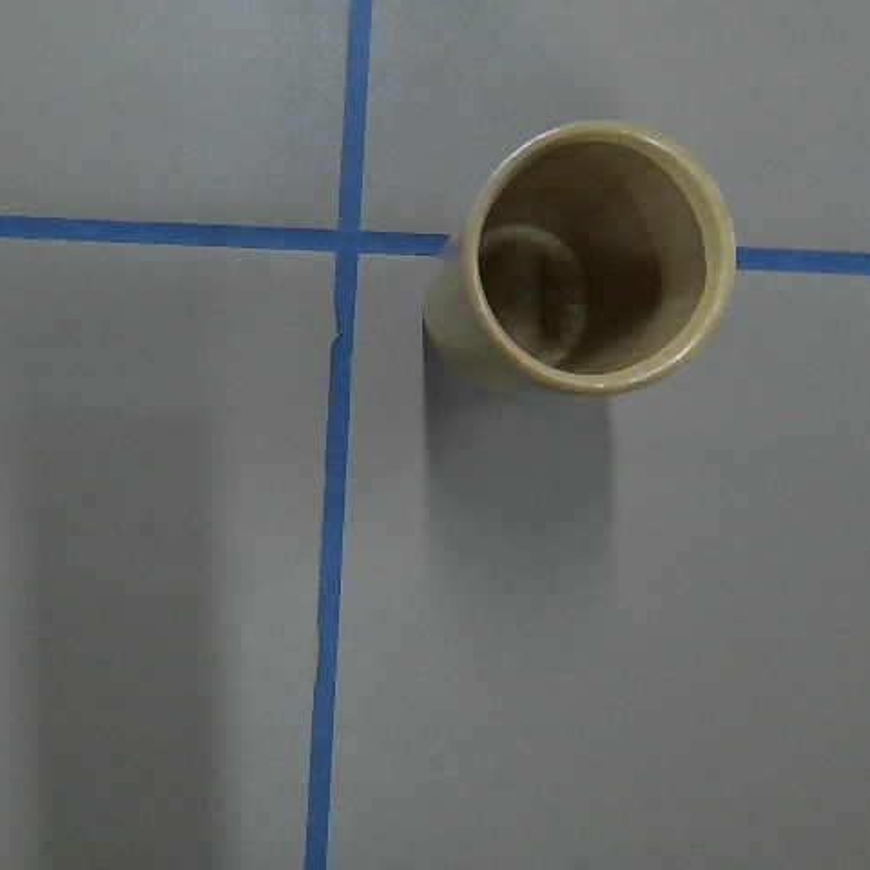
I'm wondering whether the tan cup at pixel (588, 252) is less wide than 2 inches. No
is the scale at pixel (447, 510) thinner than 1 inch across I can't spot any scale.
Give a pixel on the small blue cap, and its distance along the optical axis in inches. There isn't a small blue cap in this view.
